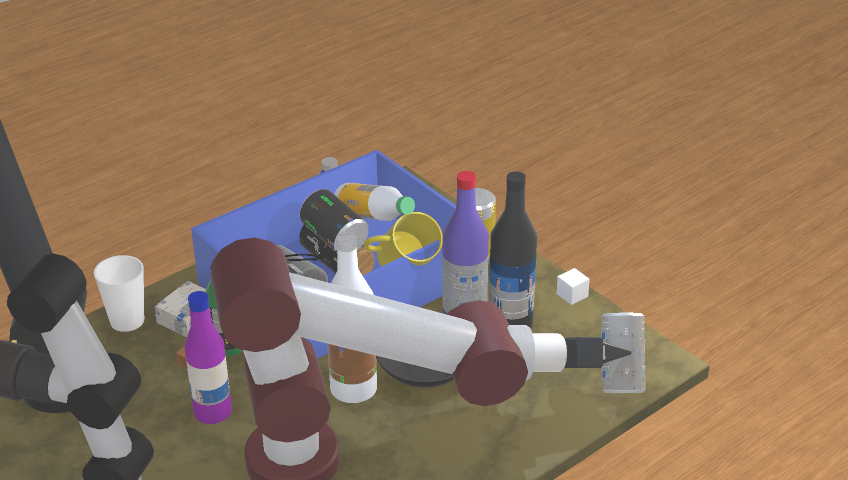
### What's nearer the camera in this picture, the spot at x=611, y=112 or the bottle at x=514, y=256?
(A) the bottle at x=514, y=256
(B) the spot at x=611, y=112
A

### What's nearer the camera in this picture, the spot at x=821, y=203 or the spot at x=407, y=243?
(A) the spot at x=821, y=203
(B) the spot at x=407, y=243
B

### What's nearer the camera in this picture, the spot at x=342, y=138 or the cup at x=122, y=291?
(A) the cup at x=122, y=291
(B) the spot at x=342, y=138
A

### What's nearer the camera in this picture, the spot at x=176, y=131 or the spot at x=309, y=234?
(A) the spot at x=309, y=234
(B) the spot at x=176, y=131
A

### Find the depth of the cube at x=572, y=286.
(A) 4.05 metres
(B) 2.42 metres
B

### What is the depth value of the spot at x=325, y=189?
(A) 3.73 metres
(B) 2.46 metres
B

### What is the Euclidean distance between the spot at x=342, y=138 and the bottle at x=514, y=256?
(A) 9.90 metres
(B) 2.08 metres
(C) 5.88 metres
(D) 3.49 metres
B

